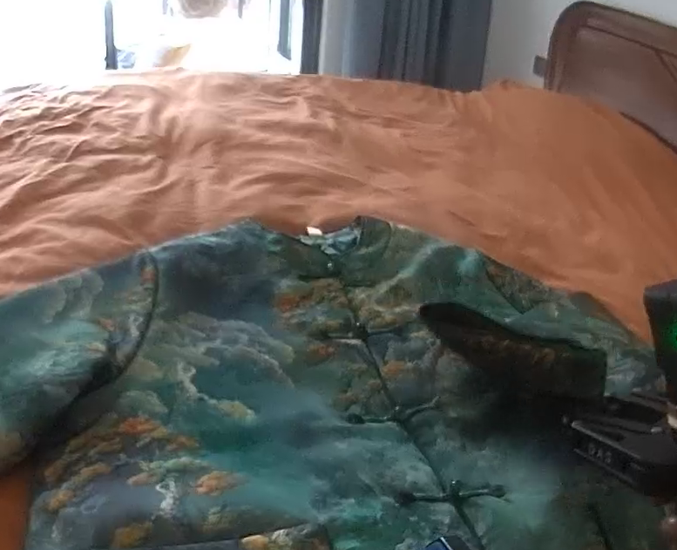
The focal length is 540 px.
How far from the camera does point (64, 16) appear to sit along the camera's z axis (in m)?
2.192

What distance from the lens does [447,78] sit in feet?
8.608

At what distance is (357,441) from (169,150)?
0.683 m

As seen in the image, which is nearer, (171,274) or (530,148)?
(171,274)

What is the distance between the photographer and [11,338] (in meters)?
0.370

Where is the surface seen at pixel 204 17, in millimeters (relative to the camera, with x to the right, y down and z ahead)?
(-613, -1406, 2606)

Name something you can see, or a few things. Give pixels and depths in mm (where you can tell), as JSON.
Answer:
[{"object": "green padded jacket", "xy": [224, 472], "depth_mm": 309}, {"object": "sleeve cuff", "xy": [511, 350]}, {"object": "orange bedcover", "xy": [241, 159], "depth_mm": 871}]

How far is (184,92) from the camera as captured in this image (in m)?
1.254

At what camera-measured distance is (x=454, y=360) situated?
1.549 feet

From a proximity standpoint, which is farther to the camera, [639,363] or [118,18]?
[118,18]

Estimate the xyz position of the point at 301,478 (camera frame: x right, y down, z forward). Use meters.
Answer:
(-0.020, 0.124, 0.315)

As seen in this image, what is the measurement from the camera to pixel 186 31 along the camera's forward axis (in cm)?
263.5

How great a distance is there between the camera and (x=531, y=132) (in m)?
1.387

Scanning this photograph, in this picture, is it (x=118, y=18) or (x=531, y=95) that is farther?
(x=118, y=18)

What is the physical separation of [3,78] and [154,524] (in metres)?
2.746

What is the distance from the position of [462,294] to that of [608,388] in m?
0.206

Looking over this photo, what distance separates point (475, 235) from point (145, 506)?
620 mm

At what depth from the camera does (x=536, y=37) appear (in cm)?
220.9
